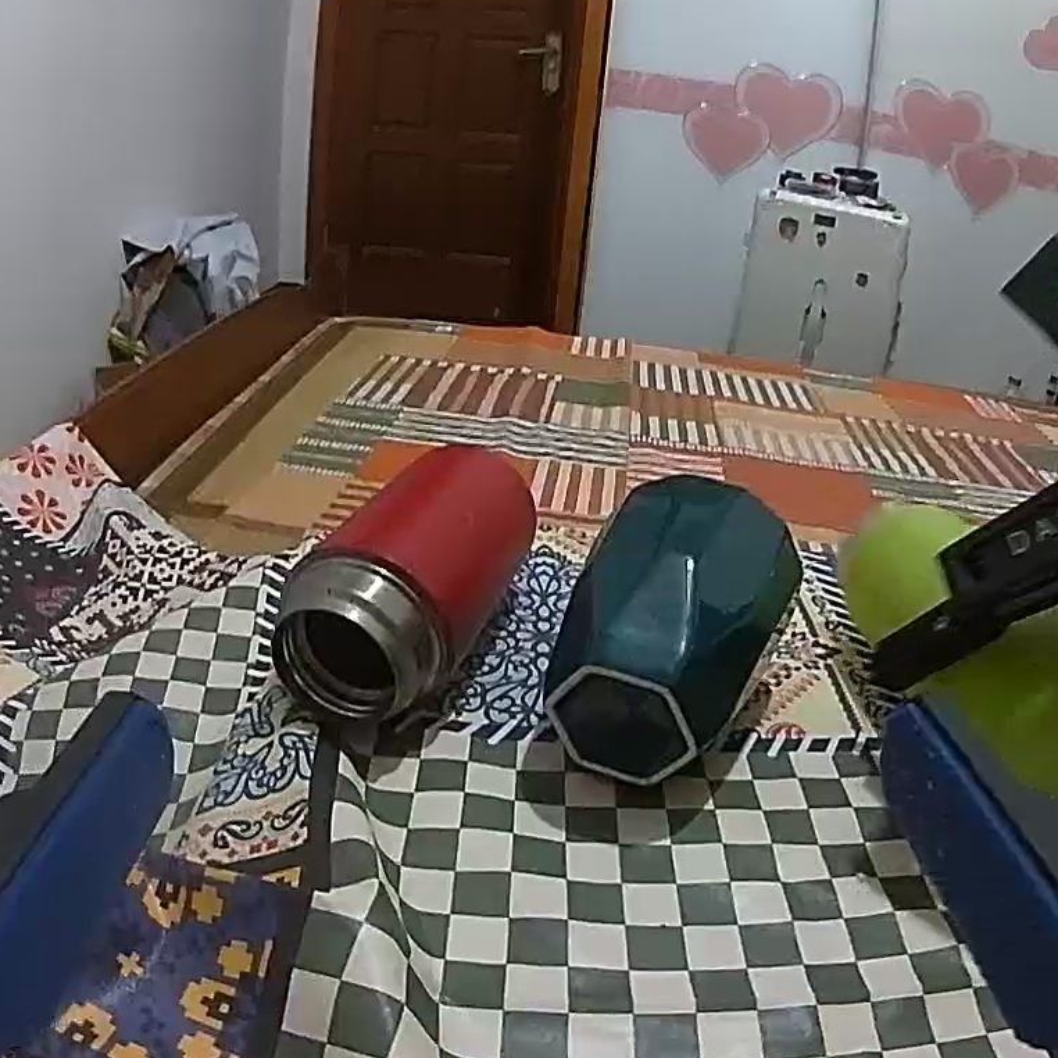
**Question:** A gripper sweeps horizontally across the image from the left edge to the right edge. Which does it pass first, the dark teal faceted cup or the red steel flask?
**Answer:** the red steel flask

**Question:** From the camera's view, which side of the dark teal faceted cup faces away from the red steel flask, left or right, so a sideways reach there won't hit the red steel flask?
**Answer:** right

